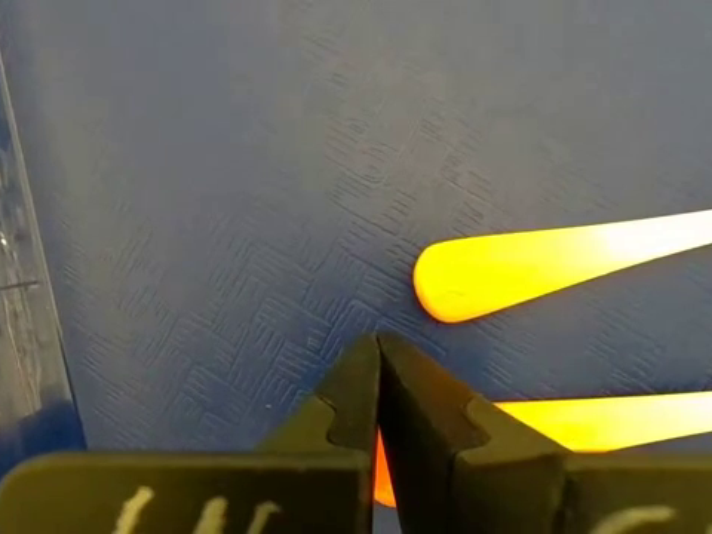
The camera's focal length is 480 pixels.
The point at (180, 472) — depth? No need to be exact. 34 millimeters
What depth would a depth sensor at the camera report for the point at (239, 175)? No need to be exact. 106 millimeters
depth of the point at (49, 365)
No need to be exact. 112 millimeters
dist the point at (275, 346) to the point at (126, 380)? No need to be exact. 36 millimeters
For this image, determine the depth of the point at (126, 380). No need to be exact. 107 millimeters
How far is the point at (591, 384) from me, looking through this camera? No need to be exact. 108 millimeters
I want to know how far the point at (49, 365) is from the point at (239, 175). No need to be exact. 66 millimeters
